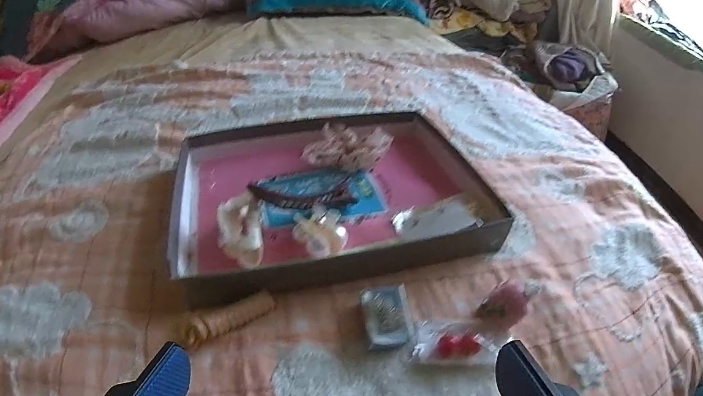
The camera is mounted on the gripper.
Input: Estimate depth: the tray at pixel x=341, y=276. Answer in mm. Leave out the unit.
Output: 302
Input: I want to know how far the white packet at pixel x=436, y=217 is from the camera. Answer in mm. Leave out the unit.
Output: 334
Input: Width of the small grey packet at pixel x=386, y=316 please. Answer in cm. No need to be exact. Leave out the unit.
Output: 3
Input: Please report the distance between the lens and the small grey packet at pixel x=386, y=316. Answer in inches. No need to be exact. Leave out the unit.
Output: 11
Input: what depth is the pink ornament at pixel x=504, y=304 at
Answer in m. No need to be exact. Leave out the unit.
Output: 0.27
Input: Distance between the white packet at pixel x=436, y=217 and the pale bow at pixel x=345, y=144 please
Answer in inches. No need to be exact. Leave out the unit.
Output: 6
